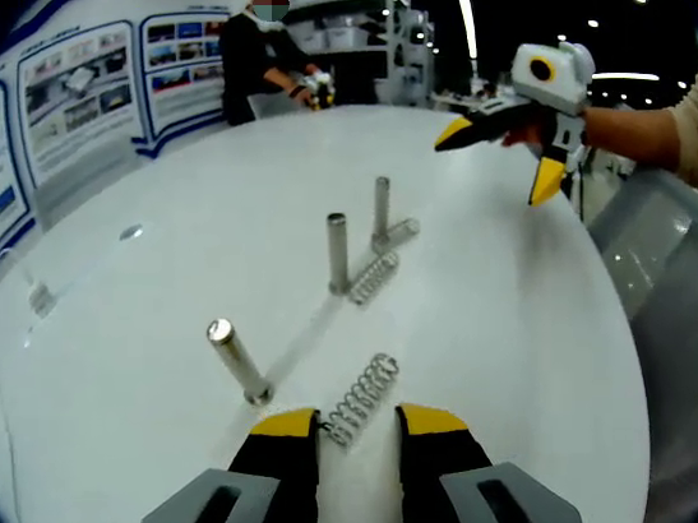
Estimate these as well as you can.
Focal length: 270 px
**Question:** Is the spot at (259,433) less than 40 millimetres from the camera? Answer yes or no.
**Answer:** No.

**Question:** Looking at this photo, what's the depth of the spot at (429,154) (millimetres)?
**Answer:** Somewhere near 484 millimetres.

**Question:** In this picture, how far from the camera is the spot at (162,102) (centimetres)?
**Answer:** 143.9 centimetres from the camera.

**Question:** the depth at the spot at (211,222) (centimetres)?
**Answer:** Its depth is about 28.8 centimetres.

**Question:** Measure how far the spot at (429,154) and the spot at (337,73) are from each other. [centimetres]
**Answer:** They're about 216.7 centimetres apart.

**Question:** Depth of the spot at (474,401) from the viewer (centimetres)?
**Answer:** Its depth is about 12.1 centimetres.

